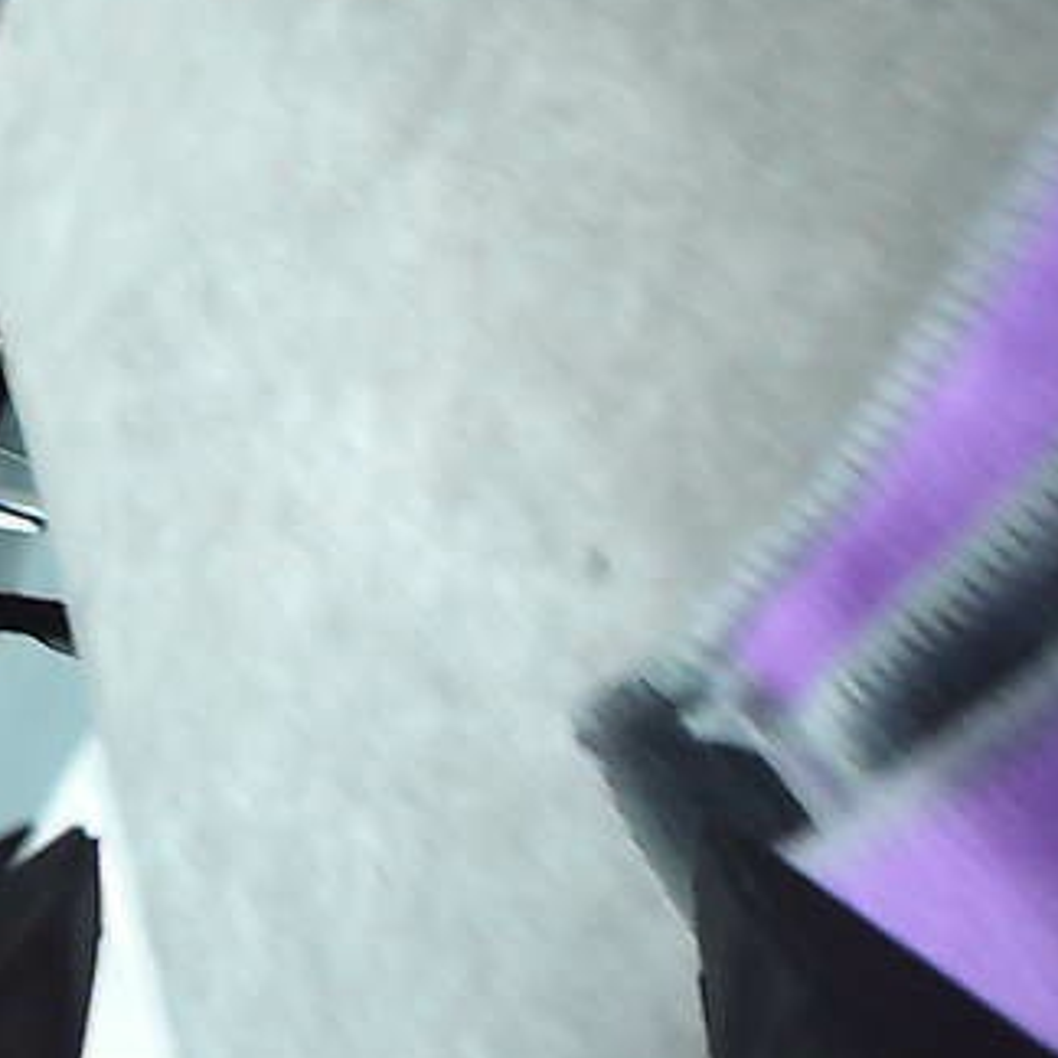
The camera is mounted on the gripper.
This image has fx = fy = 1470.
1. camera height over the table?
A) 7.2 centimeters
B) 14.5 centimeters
B
